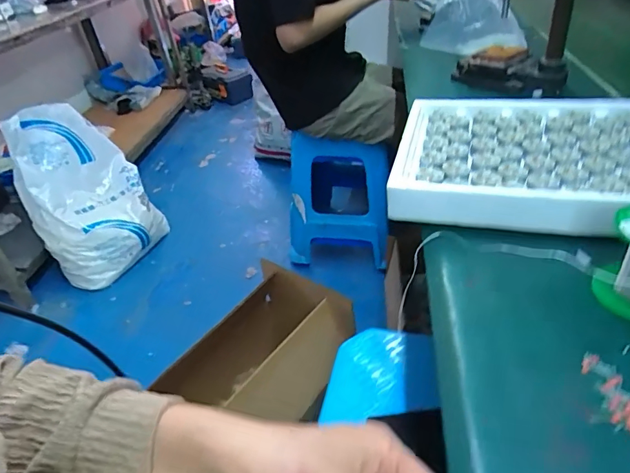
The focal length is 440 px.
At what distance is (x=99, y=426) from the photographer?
27.8cm

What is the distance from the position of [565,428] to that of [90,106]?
9.369ft

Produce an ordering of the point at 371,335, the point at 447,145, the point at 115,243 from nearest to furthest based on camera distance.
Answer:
1. the point at 447,145
2. the point at 371,335
3. the point at 115,243

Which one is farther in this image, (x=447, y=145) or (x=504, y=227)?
(x=447, y=145)

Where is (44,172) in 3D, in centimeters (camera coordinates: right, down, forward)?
(-88.0, -21.0, 150.7)

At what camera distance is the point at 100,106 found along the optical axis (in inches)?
102.34

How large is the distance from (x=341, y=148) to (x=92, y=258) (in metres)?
0.923

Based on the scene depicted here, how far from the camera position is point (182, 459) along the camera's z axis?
0.845 feet

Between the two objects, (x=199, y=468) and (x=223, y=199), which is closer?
(x=199, y=468)

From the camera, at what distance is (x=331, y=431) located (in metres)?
0.248

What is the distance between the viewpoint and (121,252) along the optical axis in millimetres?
1572

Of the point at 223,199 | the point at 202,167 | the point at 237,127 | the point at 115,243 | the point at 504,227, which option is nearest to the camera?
the point at 504,227

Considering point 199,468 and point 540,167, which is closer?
point 199,468

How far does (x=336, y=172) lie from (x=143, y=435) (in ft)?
5.191

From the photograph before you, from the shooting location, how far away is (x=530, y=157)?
48.6cm

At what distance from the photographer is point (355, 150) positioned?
1.280 metres

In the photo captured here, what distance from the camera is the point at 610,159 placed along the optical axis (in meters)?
0.462

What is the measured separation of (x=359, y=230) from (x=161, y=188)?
113.9 centimetres

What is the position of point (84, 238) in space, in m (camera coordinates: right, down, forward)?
(-0.759, 0.007, 1.521)

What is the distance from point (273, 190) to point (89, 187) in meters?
0.755

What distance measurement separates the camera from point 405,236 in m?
1.385

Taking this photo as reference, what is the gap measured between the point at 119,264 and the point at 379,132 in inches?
39.44

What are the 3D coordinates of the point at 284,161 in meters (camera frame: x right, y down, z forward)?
(-0.148, -0.369, 2.185)
